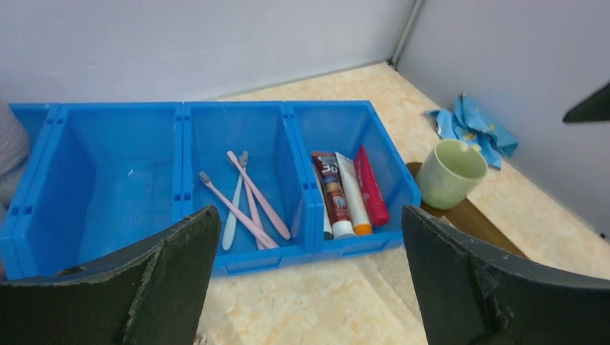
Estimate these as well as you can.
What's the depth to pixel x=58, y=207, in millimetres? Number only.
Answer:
357
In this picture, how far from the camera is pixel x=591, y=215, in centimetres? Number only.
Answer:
65.3
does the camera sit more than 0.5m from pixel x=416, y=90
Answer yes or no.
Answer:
yes
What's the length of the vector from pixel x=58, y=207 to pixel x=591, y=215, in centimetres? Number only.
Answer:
94.0
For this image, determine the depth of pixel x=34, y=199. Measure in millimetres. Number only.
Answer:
318
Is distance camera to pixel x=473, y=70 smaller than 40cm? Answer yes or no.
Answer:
no
